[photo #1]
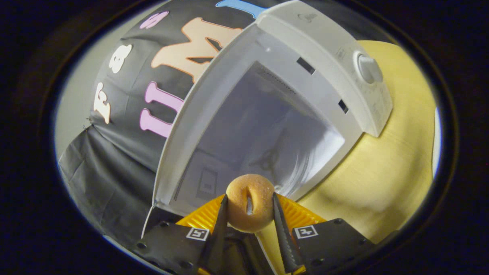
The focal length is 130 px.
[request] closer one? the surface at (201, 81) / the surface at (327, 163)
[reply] surface at (201, 81)
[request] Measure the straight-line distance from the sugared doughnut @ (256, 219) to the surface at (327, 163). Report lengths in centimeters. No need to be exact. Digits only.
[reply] 16
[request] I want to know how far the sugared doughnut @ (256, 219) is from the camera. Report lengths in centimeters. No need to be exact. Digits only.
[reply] 10
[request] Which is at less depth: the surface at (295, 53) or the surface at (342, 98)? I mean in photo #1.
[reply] surface at (295, 53)
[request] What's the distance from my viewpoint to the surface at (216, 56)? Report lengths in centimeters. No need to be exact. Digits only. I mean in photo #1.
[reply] 9
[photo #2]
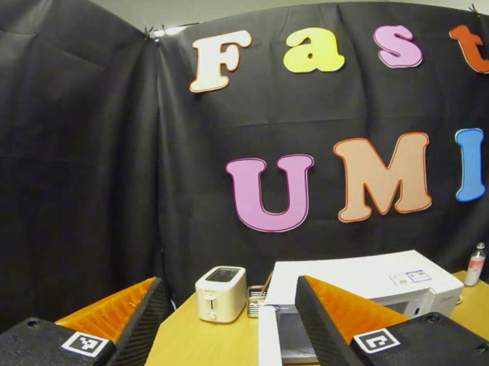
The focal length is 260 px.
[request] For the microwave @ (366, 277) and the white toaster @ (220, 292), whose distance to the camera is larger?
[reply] white toaster
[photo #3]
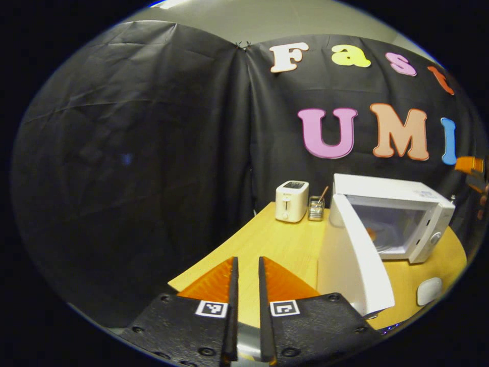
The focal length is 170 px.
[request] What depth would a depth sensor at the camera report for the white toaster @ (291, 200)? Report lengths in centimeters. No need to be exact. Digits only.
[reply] 64
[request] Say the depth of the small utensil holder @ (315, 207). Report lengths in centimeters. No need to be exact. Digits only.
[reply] 69
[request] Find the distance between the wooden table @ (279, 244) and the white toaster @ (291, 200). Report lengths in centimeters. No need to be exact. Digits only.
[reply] 21
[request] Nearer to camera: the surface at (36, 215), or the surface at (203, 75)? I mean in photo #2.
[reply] surface at (36, 215)
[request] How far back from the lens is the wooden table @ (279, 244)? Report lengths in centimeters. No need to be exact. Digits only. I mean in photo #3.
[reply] 52
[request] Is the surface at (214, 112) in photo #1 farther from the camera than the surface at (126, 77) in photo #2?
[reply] No
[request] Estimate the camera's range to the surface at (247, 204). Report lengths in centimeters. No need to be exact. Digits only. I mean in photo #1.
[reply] 12
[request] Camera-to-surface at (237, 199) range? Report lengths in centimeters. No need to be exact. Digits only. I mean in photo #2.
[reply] 92
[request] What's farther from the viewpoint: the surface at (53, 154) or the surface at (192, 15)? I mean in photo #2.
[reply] surface at (192, 15)
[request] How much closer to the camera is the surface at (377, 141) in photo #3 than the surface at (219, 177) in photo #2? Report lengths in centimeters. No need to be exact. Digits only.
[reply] 37
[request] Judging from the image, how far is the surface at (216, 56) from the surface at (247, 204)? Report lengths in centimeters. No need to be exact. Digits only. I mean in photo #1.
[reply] 17
